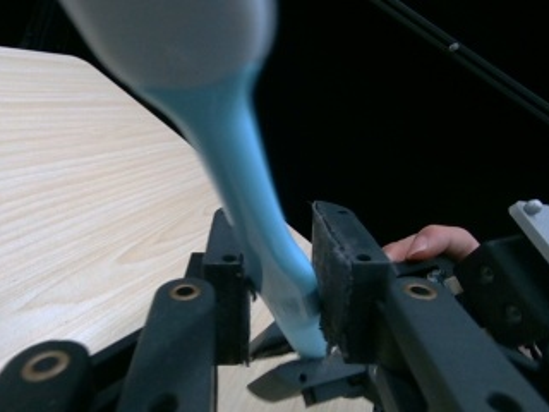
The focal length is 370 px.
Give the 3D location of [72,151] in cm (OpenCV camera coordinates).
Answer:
(-21.1, -5.6, 37.5)

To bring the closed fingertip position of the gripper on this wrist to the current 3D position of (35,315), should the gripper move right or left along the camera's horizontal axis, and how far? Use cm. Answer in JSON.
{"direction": "left", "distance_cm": 15.4}

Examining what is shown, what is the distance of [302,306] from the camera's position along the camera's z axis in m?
0.11

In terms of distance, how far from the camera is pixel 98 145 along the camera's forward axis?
415 mm

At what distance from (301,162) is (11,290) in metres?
0.81

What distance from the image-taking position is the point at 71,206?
315 mm

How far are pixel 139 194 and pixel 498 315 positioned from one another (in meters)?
0.33

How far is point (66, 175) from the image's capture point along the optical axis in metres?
0.34

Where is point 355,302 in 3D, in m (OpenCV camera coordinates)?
(0.016, 0.019, 0.075)

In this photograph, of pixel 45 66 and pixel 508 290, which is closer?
pixel 508 290

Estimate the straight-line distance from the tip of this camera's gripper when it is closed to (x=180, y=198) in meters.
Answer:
0.34

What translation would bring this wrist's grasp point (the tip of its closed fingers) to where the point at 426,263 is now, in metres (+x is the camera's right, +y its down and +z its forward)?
(0.076, 0.023, 0.085)

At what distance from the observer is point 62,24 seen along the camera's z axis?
122.7 centimetres

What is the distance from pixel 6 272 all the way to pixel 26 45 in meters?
1.41

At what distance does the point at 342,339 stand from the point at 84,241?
0.903ft

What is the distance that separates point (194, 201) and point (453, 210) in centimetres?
71.7

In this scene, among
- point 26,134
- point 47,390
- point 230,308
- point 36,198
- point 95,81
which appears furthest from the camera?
point 95,81

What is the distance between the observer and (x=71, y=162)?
361 mm

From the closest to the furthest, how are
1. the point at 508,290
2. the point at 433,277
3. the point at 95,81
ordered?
the point at 508,290 → the point at 433,277 → the point at 95,81

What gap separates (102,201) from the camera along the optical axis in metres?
0.34

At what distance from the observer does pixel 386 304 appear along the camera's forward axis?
71 mm

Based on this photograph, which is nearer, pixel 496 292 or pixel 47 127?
pixel 496 292

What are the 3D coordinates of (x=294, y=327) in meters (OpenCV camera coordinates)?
(0.006, 0.039, 0.119)

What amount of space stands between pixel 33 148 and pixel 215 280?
0.35 m

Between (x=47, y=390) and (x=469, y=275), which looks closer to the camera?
(x=47, y=390)

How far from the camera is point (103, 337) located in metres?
0.24

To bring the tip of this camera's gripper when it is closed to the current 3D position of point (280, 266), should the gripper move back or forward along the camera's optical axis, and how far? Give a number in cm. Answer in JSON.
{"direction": "back", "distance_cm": 3.3}
